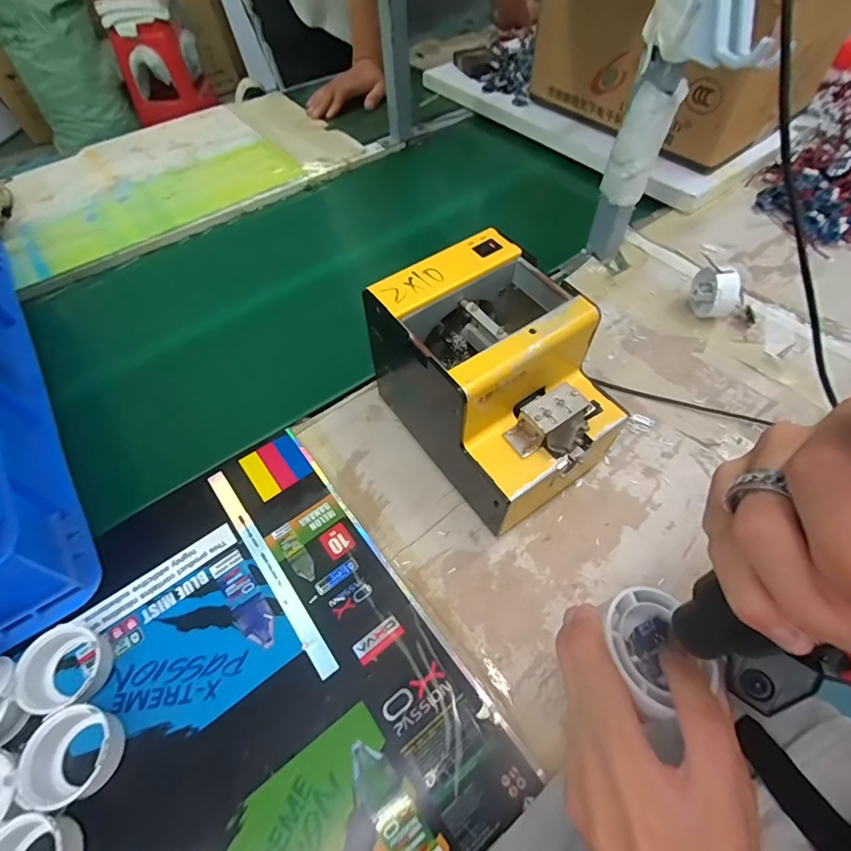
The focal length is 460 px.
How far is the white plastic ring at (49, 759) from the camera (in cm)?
30.2
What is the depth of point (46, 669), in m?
0.315
